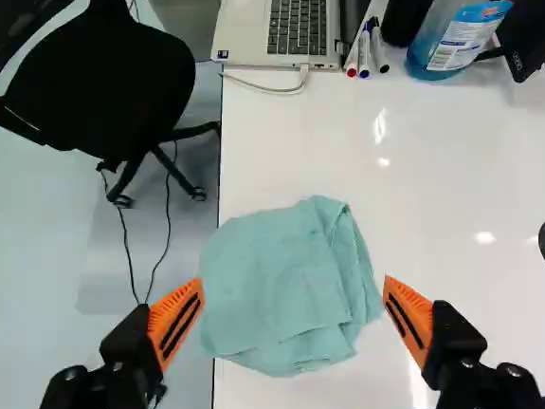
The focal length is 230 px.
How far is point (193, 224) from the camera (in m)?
1.135
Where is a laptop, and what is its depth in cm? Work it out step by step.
Location: (272, 31)
Edge pixels: (215, 32), (339, 32)
Size in the image = 339 − 215 = 124 px
Physical size ≈ 22.1 cm
Distance from the camera = focal length × physical size / size in the image = 230 × 22.1 / 124 = 41.0 cm
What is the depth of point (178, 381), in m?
0.959
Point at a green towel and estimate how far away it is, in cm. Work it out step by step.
Location: (291, 294)
Edge pixels: (262, 211), (305, 370)
Size in the image = √((305 − 262)² + (370 − 211)²) = 165 px
Physical size ≈ 20.8 cm
Distance from the camera = focal length × physical size / size in the image = 230 × 20.8 / 165 = 29.0 cm
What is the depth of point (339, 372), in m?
0.277
